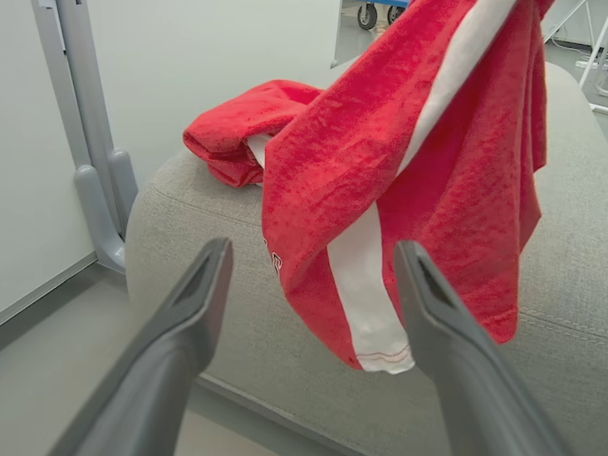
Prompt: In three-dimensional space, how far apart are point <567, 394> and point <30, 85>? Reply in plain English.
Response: Around 65 centimetres.

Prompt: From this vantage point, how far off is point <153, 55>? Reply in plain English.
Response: Its depth is about 66 centimetres.

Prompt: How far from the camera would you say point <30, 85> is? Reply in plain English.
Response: 50 centimetres.

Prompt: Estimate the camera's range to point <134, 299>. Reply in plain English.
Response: I'd say 46 centimetres.

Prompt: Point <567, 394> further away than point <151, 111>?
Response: No.

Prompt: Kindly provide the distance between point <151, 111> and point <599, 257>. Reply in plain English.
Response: Just about 66 centimetres.

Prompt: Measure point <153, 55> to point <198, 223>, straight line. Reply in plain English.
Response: Roughly 42 centimetres.

